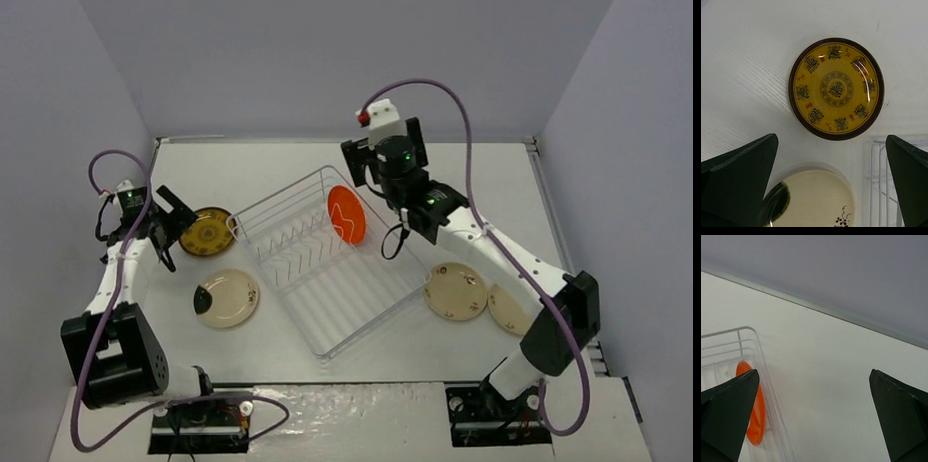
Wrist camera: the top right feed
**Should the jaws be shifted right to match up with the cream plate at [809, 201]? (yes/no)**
no

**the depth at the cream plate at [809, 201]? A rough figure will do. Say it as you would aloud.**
eleven inches

